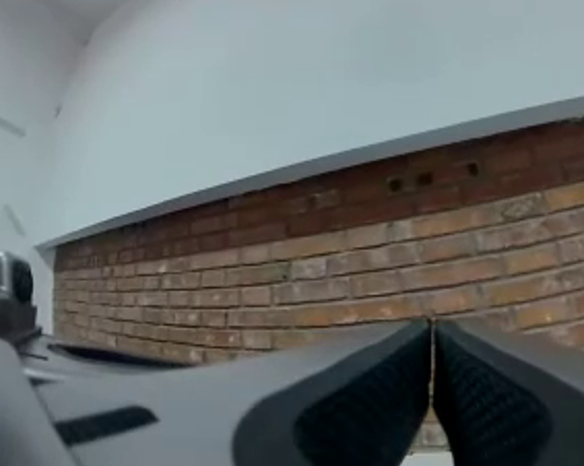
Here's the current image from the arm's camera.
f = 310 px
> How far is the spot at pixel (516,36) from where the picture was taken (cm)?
About 45.1 cm from the camera.
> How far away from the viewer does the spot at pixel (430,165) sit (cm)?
Estimated at 68.2 cm.
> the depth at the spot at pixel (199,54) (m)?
Maybe 1.182 m.
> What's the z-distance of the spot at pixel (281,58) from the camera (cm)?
Maybe 87.1 cm.
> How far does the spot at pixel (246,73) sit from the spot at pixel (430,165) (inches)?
Just about 25.7 in.
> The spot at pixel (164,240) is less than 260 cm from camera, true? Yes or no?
yes
